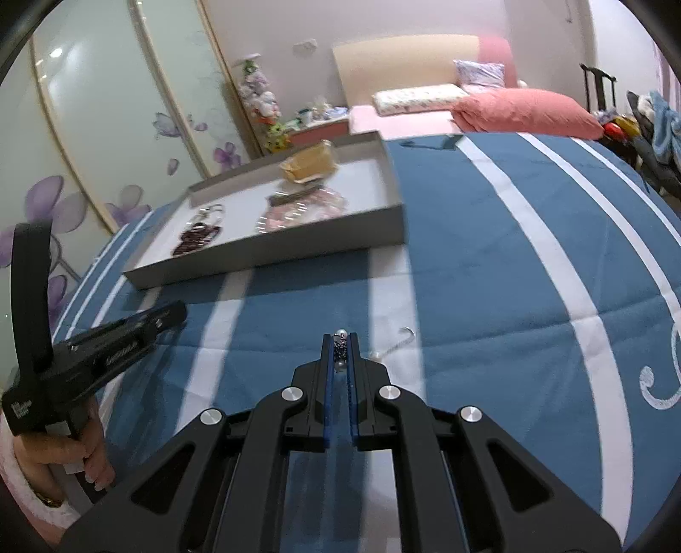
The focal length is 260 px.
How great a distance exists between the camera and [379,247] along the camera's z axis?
0.667 ft

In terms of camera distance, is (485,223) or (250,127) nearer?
(485,223)

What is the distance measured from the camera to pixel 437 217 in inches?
8.32

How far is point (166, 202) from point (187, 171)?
287mm

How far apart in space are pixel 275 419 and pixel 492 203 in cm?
23.9

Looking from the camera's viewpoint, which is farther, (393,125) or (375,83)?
(375,83)

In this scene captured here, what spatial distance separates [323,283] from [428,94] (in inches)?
72.52

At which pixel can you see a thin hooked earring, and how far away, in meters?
[397,342], 0.145 meters

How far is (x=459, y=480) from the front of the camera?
0.047m

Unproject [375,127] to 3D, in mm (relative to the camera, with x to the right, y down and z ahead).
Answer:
(205, -856, 1335)

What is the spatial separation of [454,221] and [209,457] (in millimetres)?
221

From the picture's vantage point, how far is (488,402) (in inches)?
4.15

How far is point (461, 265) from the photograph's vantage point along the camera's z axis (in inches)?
6.68

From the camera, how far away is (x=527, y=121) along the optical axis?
0.723 m

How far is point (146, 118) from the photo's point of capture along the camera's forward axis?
921mm

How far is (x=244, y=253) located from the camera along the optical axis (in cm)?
21.0

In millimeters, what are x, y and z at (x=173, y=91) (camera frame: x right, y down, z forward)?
(-1011, -1125, 1051)

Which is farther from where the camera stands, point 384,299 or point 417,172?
point 417,172
